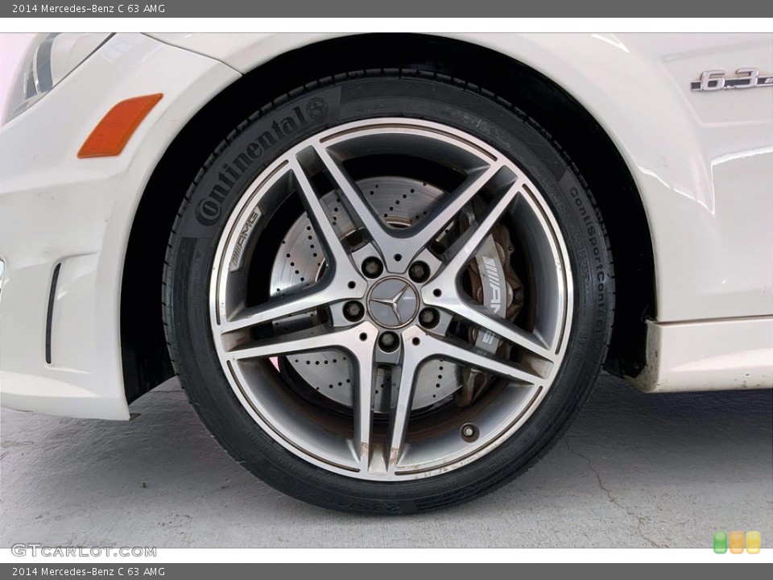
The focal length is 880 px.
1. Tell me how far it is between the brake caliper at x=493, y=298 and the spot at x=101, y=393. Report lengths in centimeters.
57.1 cm
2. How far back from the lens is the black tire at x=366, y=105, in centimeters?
117.3 cm
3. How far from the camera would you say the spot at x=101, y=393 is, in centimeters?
117.6 cm
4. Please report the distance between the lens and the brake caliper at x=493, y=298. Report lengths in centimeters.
130.6 cm
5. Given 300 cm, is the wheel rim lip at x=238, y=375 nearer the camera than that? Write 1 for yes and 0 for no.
1
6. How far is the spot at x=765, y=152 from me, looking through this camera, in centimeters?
116.2 cm
